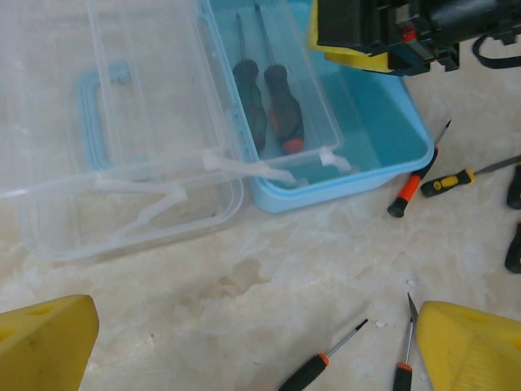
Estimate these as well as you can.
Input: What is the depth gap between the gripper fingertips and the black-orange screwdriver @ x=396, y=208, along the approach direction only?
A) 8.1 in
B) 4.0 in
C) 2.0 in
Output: A
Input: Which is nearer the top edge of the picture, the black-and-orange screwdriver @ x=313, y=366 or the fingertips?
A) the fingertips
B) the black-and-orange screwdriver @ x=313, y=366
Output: A
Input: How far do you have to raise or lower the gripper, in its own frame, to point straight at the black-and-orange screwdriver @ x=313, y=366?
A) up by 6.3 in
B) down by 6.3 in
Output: B
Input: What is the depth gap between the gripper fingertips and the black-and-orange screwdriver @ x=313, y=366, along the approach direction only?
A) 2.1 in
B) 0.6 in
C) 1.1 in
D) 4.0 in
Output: D
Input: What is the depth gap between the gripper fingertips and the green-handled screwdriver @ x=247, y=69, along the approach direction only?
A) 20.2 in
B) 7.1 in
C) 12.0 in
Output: C
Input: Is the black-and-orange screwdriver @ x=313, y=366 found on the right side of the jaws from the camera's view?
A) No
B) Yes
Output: B
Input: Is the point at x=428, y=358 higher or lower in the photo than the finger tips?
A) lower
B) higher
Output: A
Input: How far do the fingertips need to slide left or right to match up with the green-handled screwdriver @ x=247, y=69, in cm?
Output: left by 1.2 cm
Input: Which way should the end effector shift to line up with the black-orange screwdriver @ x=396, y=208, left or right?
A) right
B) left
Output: A
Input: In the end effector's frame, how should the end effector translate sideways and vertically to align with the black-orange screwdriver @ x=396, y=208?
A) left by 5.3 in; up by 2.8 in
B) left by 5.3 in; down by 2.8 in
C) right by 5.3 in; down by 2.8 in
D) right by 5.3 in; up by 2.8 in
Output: C
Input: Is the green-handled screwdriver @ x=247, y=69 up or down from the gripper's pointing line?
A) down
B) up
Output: B
